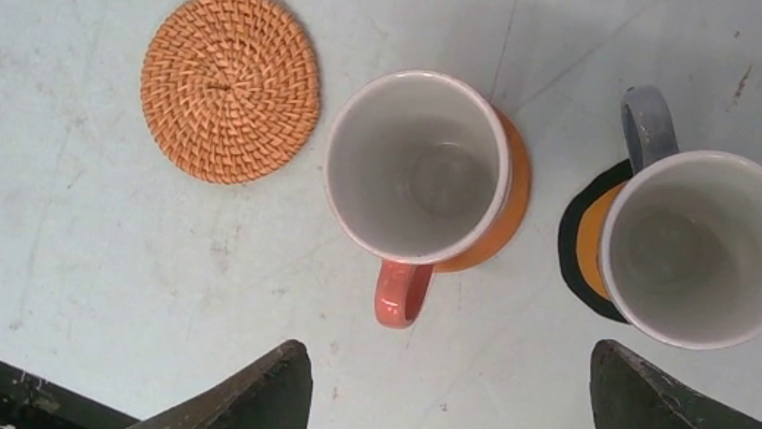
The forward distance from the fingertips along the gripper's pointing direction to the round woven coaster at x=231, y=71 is 8.2in.
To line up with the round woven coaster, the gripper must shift left.
